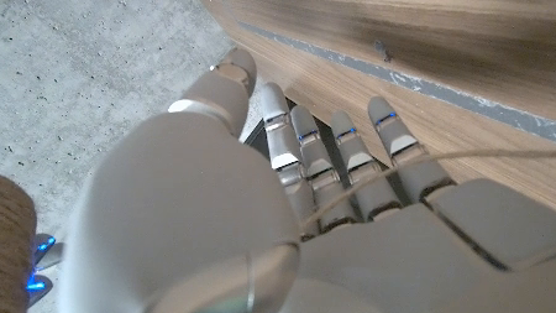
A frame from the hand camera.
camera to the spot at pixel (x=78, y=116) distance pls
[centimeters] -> About 72.9 centimeters.
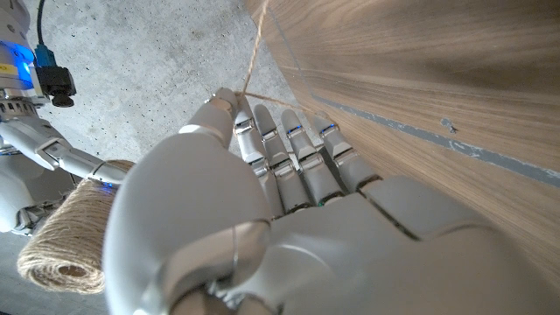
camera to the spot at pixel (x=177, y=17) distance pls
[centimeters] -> About 63.0 centimeters.
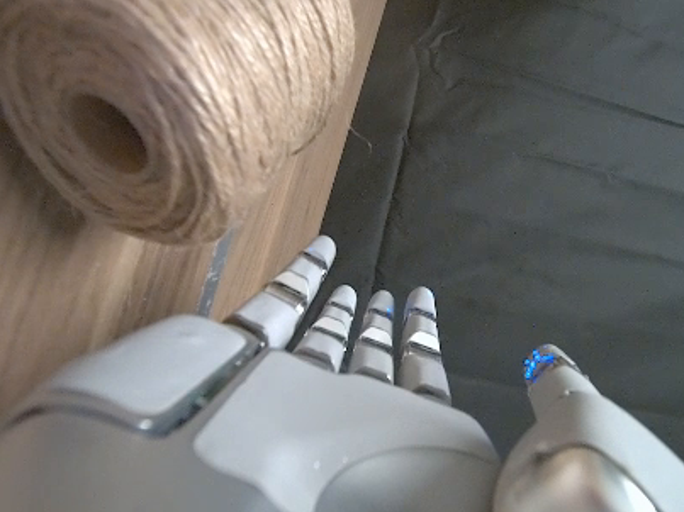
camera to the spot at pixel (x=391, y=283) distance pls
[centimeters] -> About 50.7 centimeters.
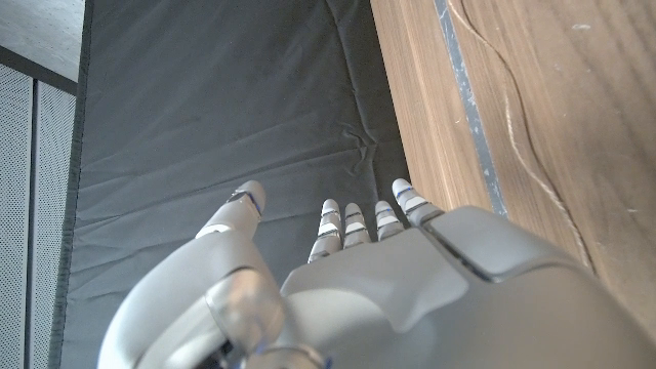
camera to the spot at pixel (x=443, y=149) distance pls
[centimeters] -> About 29.3 centimeters.
